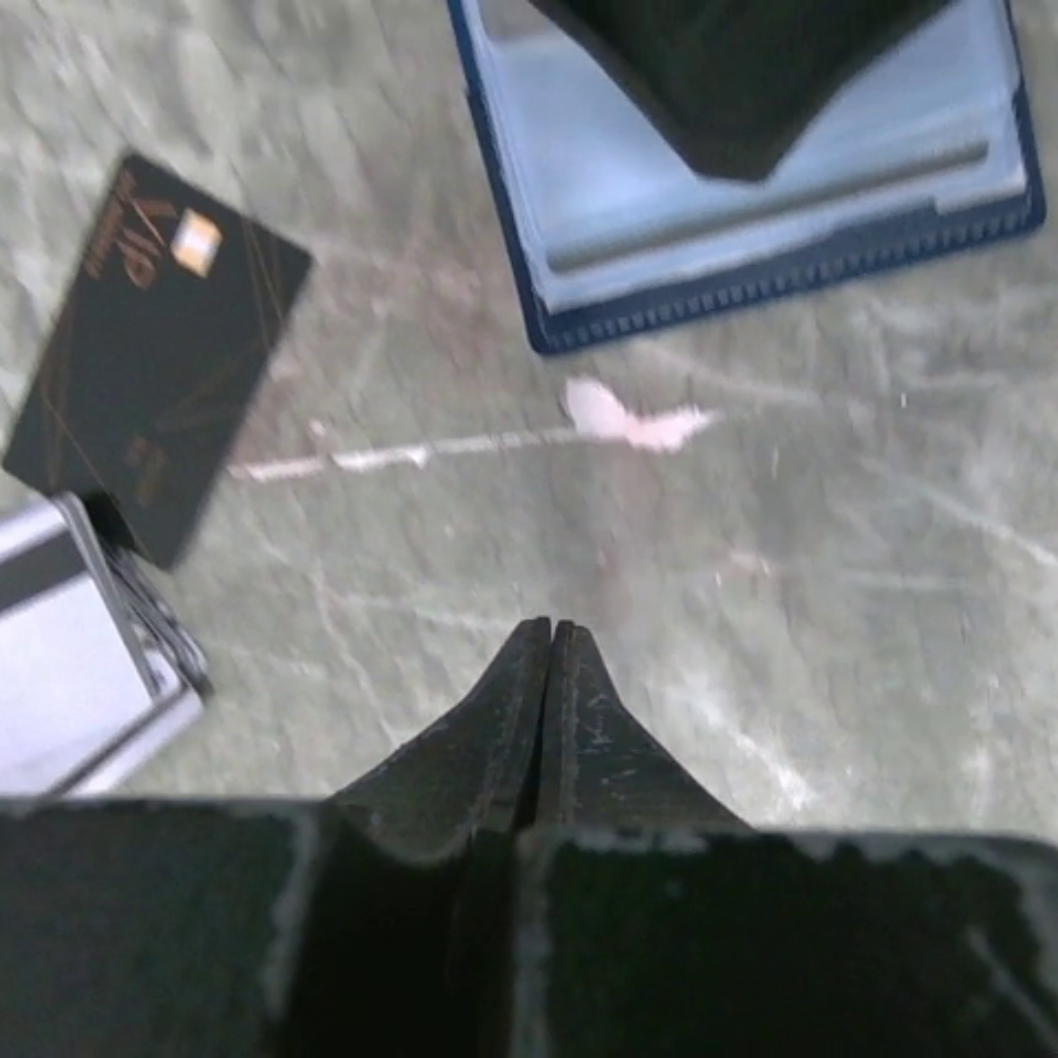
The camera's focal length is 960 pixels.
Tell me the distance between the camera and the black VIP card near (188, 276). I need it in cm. 21.8 centimeters
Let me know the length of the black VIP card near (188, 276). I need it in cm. 7.8 centimeters
